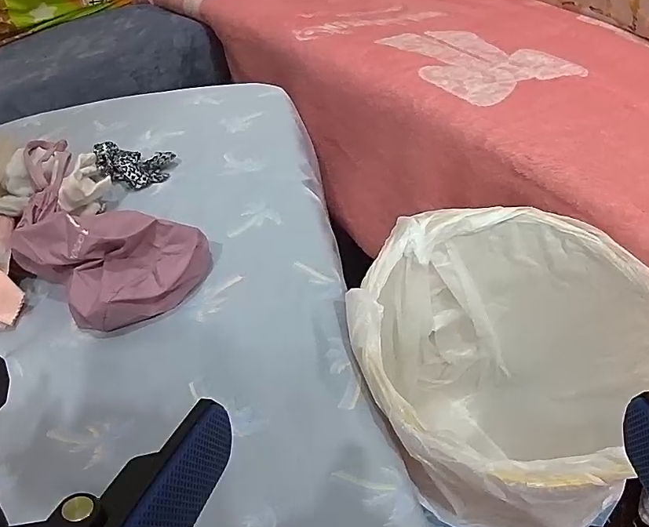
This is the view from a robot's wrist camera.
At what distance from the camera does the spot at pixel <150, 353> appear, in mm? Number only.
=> 301
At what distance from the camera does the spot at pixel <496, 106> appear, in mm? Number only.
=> 482
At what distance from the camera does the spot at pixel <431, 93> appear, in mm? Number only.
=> 500
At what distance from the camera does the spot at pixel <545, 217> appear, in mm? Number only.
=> 379
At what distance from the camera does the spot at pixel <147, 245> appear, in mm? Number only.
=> 312
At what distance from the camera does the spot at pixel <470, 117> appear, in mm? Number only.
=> 466
